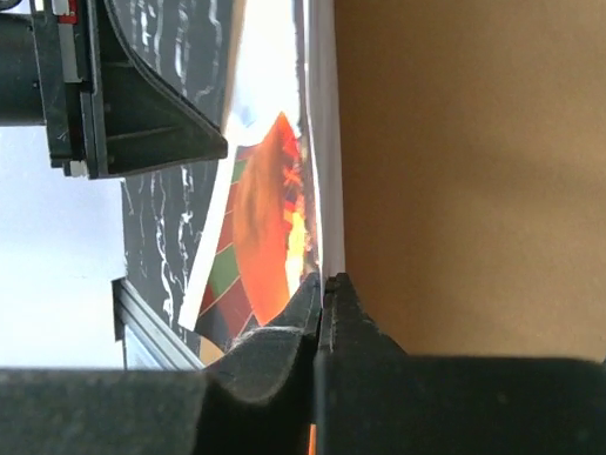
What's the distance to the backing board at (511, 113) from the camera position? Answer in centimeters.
21.3 cm
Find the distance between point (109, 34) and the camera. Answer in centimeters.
26.8 cm
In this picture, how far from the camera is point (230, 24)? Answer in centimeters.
37.4 cm
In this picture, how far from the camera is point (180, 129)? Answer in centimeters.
30.9 cm
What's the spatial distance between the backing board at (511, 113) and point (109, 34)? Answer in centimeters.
20.3 cm
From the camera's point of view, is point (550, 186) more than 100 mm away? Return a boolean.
true
